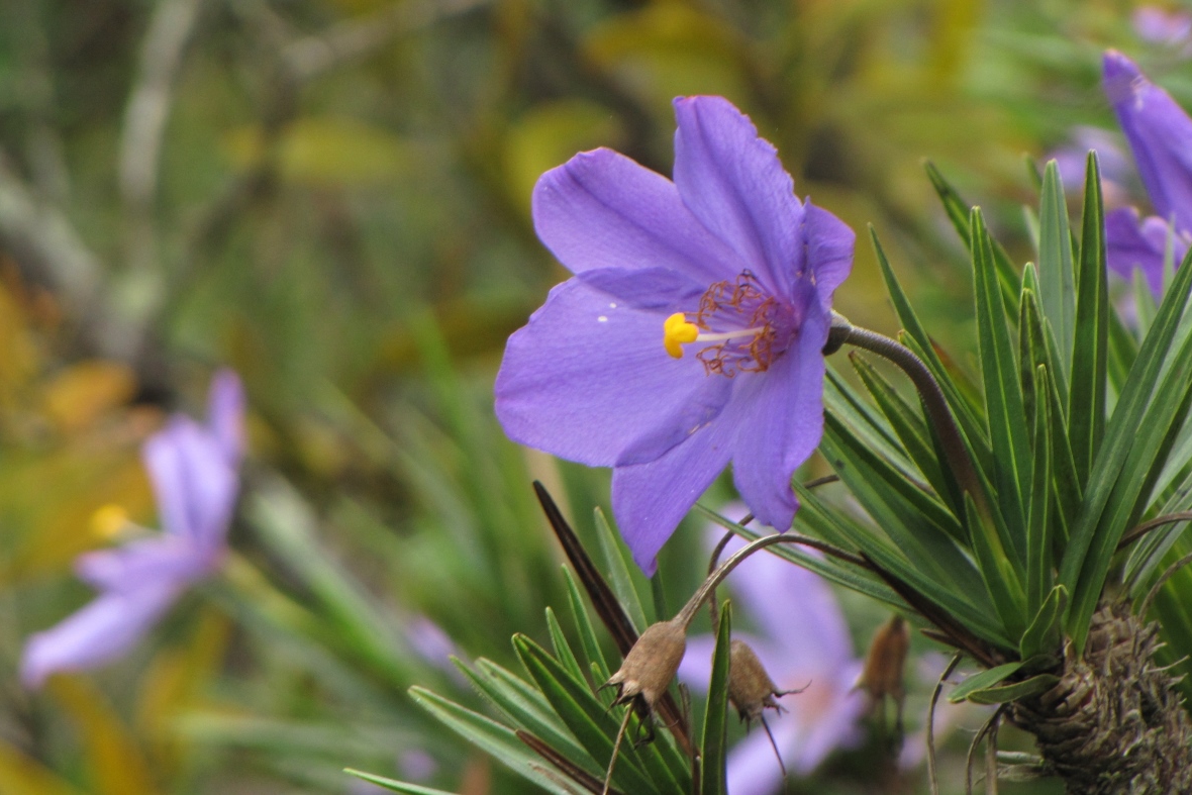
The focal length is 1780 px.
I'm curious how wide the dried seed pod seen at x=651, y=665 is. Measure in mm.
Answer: Looks like 7mm.
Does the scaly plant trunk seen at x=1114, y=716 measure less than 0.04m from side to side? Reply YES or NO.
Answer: YES
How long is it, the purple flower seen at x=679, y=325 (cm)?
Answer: Approximately 7.3cm.
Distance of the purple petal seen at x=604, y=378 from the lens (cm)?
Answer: 27.9cm.
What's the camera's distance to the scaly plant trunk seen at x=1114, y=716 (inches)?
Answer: Roughly 10.2in.
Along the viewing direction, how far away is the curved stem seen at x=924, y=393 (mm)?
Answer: About 251mm from the camera.
